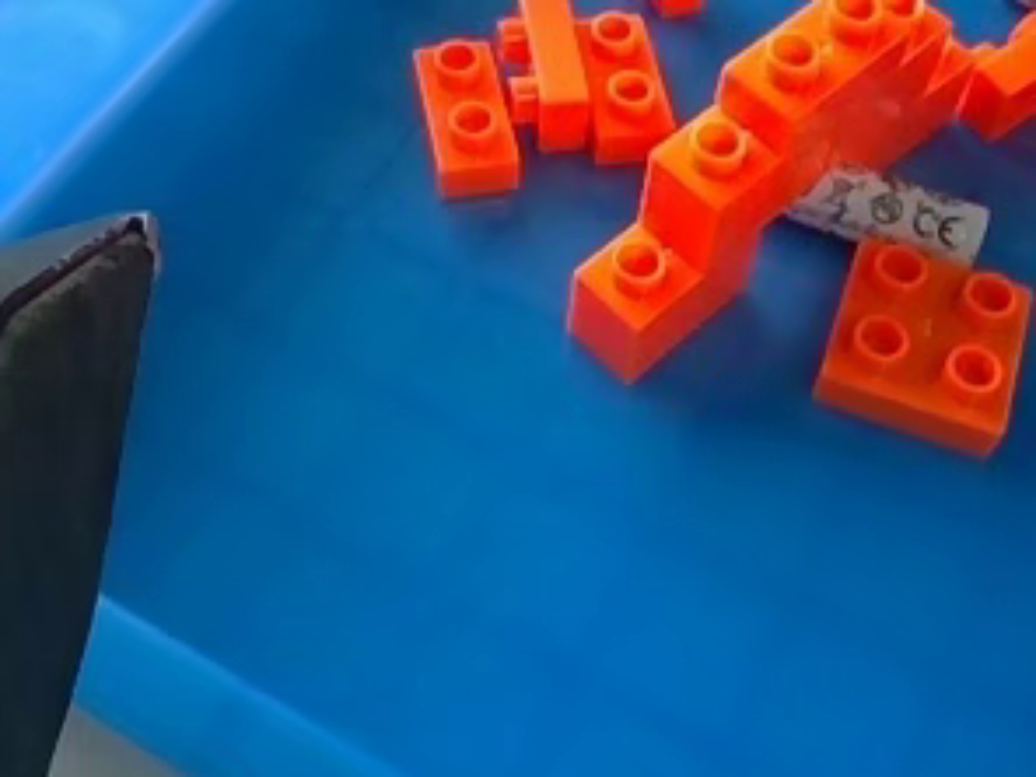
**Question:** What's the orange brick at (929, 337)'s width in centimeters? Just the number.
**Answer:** 2.9

